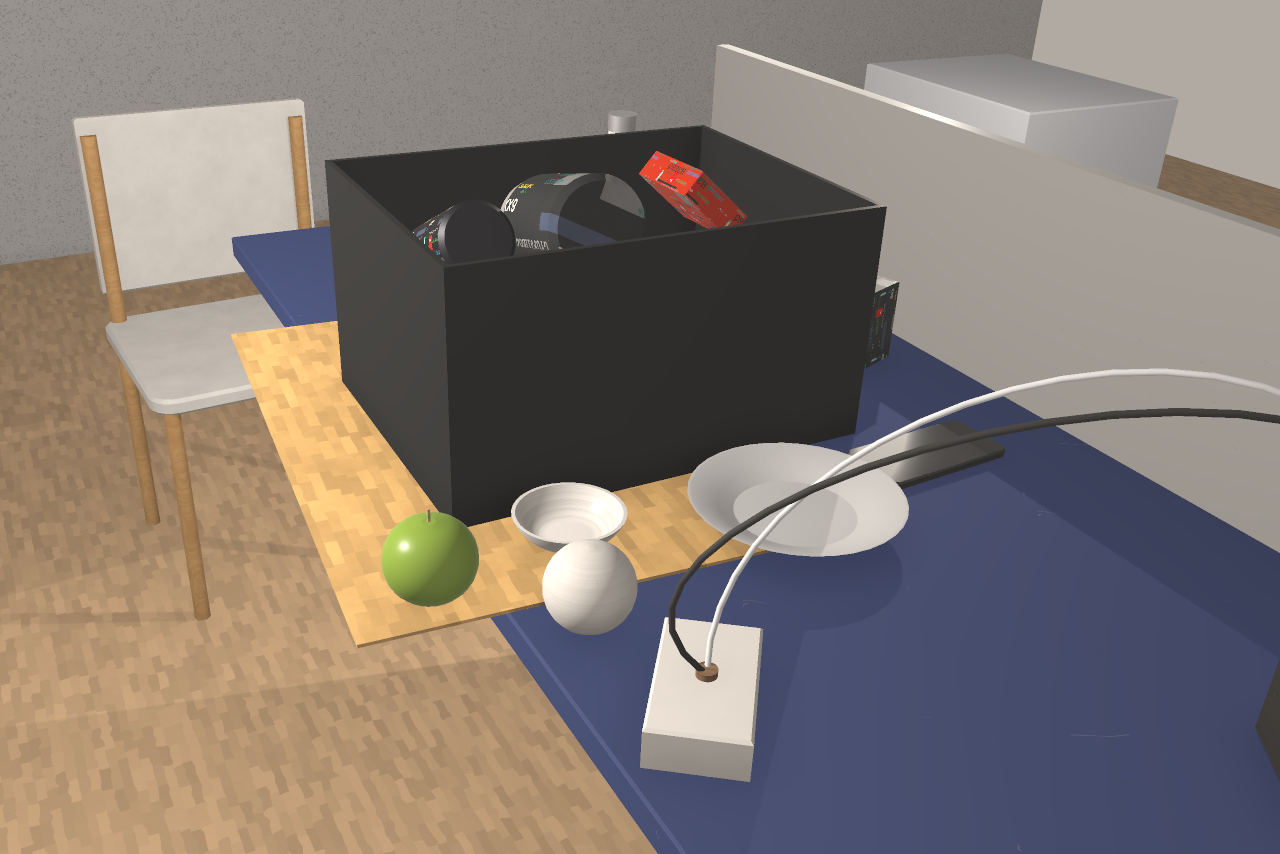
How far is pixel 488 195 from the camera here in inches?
46.17

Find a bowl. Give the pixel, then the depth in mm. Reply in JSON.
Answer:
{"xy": [568, 514], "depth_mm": 975}

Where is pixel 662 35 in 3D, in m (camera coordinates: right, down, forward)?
(0.090, -1.561, 4.817)

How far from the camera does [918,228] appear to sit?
4.862ft

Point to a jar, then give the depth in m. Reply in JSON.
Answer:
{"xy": [573, 211], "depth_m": 0.966}

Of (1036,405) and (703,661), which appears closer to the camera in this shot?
(703,661)

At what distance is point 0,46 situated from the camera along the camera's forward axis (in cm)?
358.9

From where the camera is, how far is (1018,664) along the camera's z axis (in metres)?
0.841

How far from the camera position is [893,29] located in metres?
5.465

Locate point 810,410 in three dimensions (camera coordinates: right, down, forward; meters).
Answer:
(0.154, -0.015, 1.093)

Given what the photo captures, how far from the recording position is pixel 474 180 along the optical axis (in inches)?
45.62

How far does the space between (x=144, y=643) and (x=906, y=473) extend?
5.399 feet

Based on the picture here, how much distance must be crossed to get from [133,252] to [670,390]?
1.663m

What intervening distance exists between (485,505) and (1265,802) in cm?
57.6

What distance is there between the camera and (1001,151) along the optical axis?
1.339 m

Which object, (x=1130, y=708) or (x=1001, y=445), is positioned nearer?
(x=1130, y=708)

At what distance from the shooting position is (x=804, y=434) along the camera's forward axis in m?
1.103

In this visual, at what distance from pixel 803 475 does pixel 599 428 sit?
0.620ft

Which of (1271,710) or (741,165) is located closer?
(1271,710)
